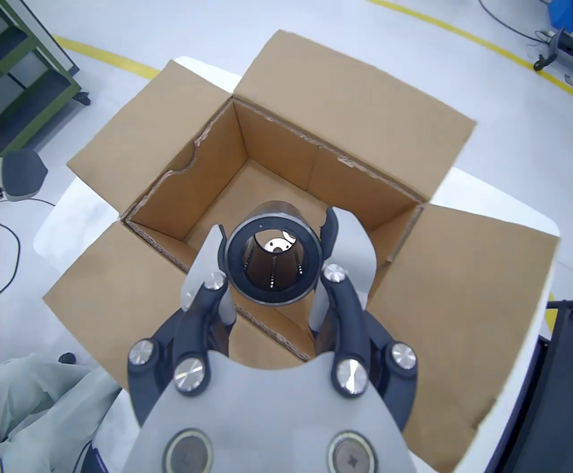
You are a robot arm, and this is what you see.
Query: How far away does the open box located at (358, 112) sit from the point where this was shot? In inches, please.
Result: I'd estimate 10.9 inches.
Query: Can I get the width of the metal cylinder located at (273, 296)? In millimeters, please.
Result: Best guess: 47 millimeters.
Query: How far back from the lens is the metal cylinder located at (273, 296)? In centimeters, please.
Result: Roughly 10.6 centimeters.
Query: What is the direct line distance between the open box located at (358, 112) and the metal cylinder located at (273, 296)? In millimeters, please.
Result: About 277 millimeters apart.
